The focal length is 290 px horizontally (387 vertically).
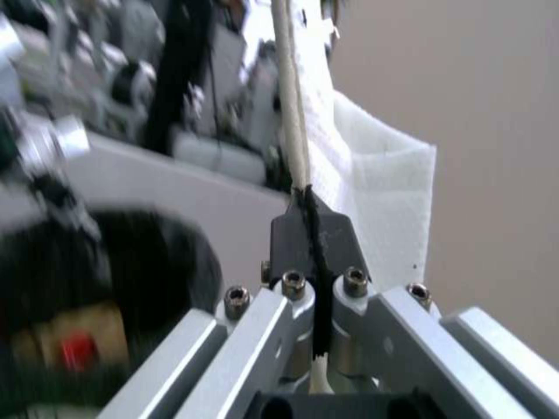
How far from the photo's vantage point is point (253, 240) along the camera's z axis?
1052mm

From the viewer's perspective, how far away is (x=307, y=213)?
0.134 m

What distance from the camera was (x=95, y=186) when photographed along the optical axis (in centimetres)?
74.1

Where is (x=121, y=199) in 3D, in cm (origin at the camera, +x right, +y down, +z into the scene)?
(-43.8, -2.4, 78.3)

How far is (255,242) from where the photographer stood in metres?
1.059

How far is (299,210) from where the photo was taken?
13.5 cm

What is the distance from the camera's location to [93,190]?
739 millimetres

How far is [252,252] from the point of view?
3.487 feet

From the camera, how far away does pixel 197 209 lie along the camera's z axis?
0.912 meters

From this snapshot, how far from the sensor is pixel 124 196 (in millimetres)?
783
